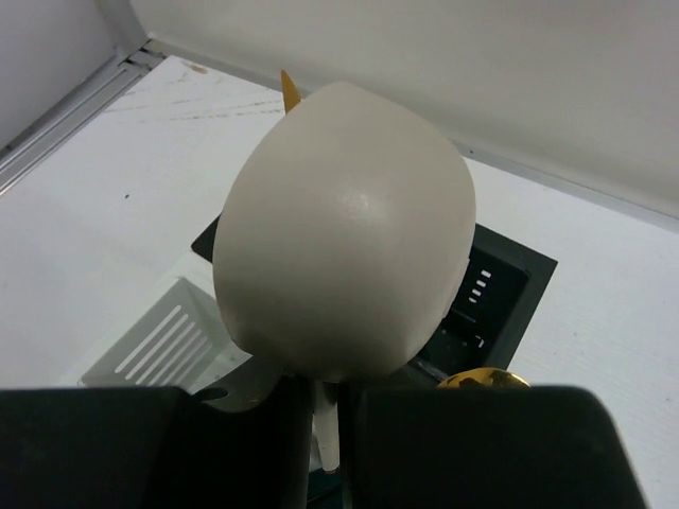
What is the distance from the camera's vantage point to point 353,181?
88 mm

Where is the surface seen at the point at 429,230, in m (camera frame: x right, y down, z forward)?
(0.019, -0.006, 0.092)

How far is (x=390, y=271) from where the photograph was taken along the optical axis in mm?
87

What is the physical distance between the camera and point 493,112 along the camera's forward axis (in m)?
0.432

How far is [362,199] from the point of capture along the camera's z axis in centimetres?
8.7

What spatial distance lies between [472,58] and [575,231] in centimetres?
19.1

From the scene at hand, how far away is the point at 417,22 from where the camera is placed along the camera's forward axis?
1.299ft

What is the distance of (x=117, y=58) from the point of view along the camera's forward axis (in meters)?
0.623

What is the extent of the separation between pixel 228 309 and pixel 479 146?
0.441m

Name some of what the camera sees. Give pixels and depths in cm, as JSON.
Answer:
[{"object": "cream spoon", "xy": [345, 229], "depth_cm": 8.6}]

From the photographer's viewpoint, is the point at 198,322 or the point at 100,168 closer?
the point at 198,322

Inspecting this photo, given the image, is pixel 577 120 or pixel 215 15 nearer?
pixel 577 120

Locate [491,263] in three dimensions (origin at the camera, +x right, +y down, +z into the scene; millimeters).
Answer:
(87, 3, 243)

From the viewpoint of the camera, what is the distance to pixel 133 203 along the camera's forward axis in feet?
1.446

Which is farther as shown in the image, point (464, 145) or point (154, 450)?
point (464, 145)

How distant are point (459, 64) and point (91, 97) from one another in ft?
1.570

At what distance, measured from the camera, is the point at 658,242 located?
38.2cm

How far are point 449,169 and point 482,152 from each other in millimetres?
399
